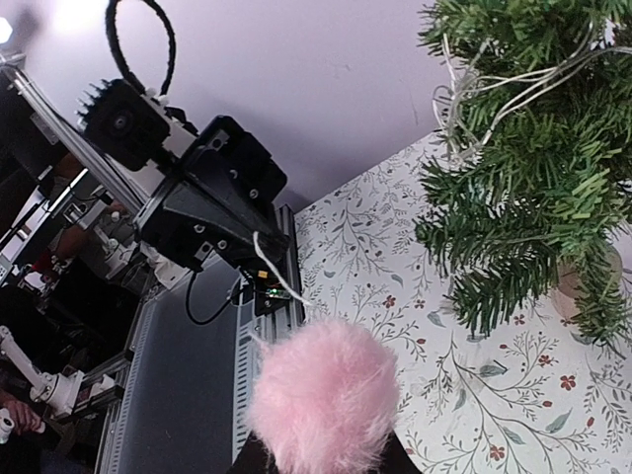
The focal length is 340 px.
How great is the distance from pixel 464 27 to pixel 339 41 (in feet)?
1.820

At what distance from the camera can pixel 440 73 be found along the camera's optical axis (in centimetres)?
66.4

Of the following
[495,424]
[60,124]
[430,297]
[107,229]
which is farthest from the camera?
[107,229]

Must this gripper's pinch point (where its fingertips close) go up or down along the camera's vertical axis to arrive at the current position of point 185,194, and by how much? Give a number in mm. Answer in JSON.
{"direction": "up", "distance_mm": 76}

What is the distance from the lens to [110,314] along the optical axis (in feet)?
10.404

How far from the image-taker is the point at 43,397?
684 millimetres

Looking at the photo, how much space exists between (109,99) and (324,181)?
669mm

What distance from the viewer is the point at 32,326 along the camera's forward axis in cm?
214.2

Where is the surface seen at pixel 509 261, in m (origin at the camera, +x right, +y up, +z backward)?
(0.126, -0.017, -0.198)

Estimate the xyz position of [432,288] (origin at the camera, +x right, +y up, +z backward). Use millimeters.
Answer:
(149, -70, -420)

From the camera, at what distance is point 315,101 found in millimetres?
679

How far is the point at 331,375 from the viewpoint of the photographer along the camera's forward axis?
2.60 inches

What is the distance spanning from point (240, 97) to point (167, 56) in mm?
182

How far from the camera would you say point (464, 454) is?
25.6 centimetres

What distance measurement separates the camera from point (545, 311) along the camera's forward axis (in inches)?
12.00

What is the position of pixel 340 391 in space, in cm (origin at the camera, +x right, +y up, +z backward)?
(0.5, -3.2, -6.3)

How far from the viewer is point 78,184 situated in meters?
0.747

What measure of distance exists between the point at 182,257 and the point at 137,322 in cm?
80.8

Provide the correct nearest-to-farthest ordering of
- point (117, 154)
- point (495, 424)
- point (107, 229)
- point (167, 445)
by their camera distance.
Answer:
point (117, 154) → point (495, 424) → point (167, 445) → point (107, 229)

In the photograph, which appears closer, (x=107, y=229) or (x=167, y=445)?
(x=167, y=445)

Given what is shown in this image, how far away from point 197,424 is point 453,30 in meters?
0.594

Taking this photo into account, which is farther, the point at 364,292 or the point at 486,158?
the point at 364,292

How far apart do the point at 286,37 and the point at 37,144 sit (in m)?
0.701

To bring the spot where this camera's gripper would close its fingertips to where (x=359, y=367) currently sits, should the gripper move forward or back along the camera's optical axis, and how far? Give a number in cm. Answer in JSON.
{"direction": "back", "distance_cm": 2.5}

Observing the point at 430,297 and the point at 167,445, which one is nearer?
the point at 430,297

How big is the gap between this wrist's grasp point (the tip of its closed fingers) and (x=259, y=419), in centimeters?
3.4

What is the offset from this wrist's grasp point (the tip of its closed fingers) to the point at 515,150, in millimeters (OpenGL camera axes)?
(101, 96, -56)
